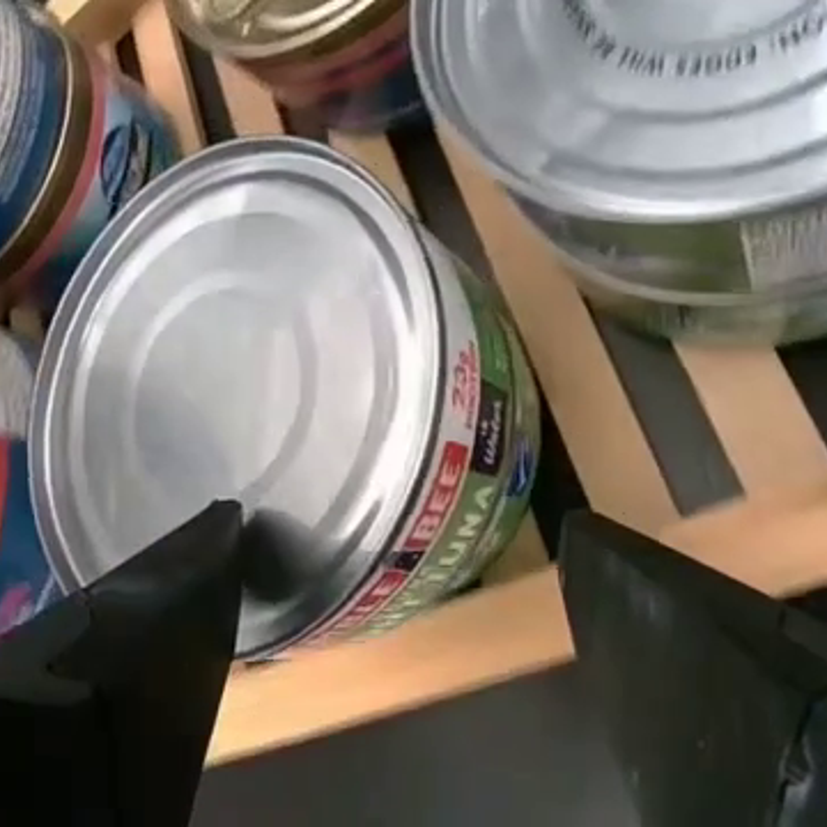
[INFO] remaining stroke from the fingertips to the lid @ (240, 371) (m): 0.015
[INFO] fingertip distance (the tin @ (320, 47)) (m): 0.107
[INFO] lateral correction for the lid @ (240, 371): left
